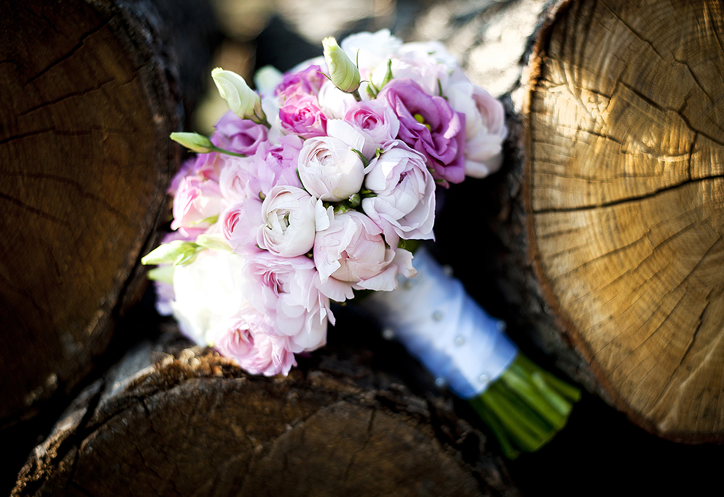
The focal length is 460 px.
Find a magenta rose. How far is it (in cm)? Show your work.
Pixel: (429, 128)
Opposite edges: (394, 79), (464, 178)
Size in pixels = sqrt((464 - 394)^2 + (178 - 79)^2) = 121 px
True size ≈ 7.4 cm
Distance = focal length * true size / size in pixels = 460 * 7.4 / 121 = 28.1 cm
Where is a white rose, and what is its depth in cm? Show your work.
Pixel: (400, 194)
Opposite edges: (393, 142), (406, 239)
Size in pixels = sqrt((406 - 393)^2 + (239 - 142)^2) = 98 px
True size ≈ 5.4 cm
Distance = focal length * true size / size in pixels = 460 * 5.4 / 98 = 25.3 cm
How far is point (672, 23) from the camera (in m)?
0.302
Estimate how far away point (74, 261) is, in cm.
32.3
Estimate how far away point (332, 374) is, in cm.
32.1
